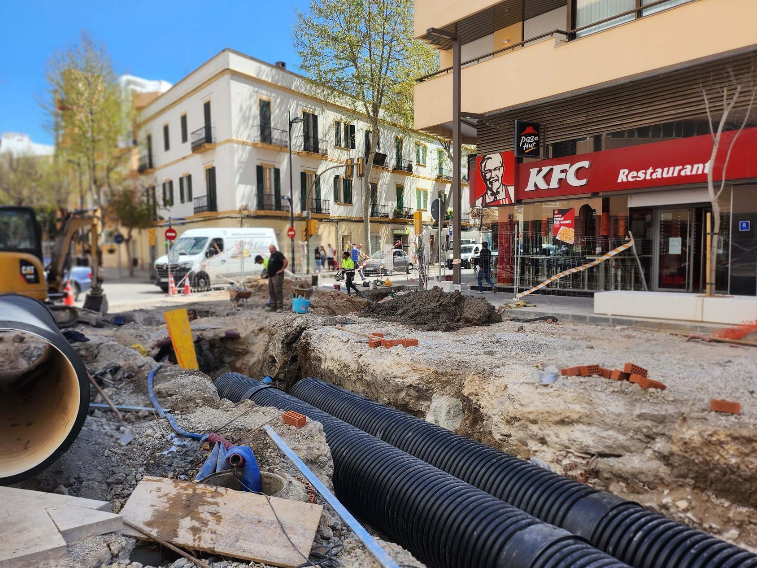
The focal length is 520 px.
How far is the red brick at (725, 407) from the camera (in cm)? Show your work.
Edges: (710, 404), (740, 408)
Actual span ≈ 26.6 cm
Apparent span = √((740 − 710)² + (408 − 404)²) = 30 px
Distance = focal length × actual span ÷ apparent span = 520 × 26.6 ÷ 30 = 461.1 cm
